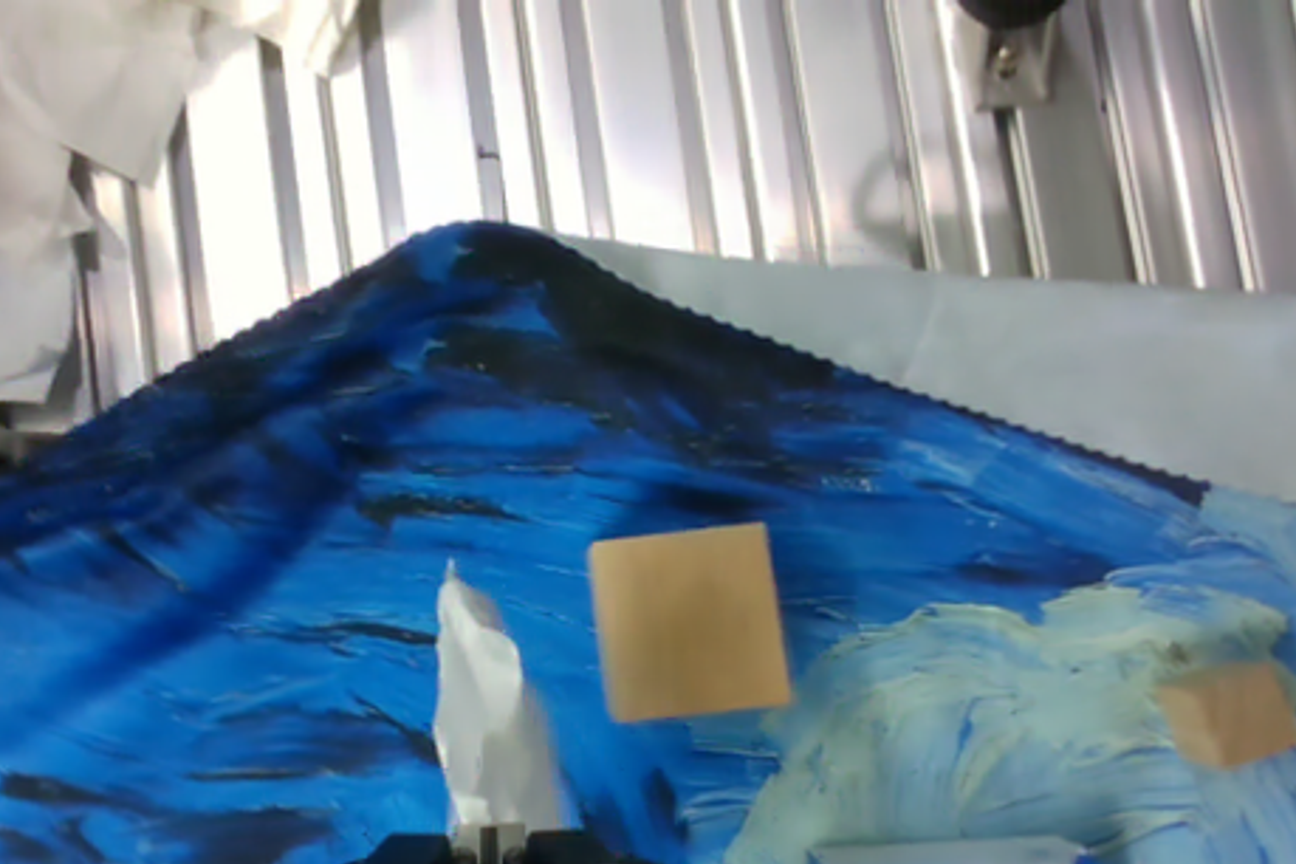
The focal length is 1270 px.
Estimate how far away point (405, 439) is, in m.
0.473
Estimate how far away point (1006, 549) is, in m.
0.468
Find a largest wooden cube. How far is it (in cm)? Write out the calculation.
Location: (690, 622)
Endpoints: (679, 531), (700, 716)
Apparent size = sqrt((700 - 679)^2 + (716 - 531)^2) = 186 px
Physical size: about 6.0 cm
Distance = focal length * physical size / apparent size = 1270 * 6.0 / 186 = 41.0 cm
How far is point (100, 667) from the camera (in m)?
0.466
